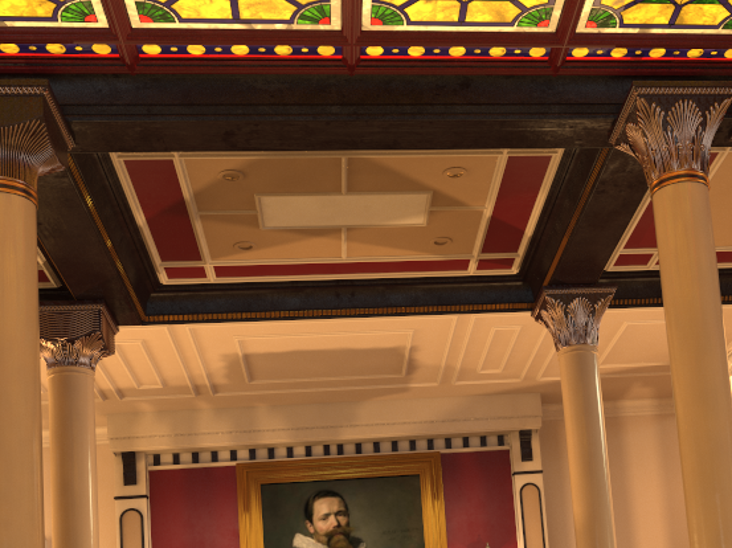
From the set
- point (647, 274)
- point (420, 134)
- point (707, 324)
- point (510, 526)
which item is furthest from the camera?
point (510, 526)

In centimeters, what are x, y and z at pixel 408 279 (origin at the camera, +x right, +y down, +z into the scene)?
(37, 5, 1061)

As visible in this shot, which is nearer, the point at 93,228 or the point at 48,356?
the point at 93,228

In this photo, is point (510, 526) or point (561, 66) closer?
point (561, 66)

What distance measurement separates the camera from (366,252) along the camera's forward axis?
10101 millimetres

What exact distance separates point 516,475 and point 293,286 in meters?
5.26

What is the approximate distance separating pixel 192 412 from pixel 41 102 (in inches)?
310

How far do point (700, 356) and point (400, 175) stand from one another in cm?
299

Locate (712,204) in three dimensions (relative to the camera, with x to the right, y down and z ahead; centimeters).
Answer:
(280, -60, 951)

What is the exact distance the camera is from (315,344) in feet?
41.1

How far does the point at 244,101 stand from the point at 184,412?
7.61m

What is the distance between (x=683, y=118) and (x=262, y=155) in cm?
291

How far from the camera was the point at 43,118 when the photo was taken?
702 centimetres

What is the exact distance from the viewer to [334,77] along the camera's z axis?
24.7ft

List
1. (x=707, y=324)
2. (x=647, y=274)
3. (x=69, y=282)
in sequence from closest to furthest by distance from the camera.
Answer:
(x=707, y=324), (x=69, y=282), (x=647, y=274)

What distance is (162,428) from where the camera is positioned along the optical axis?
47.2ft

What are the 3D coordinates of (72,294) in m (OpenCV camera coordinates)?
(-2.46, 0.22, 10.51)

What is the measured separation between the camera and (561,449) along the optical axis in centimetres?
1503

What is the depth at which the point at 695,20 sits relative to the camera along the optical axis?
7160mm

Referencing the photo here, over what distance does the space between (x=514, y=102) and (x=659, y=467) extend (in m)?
8.73

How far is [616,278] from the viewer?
35.2 feet

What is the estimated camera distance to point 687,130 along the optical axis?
284 inches

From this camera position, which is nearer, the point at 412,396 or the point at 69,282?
the point at 69,282
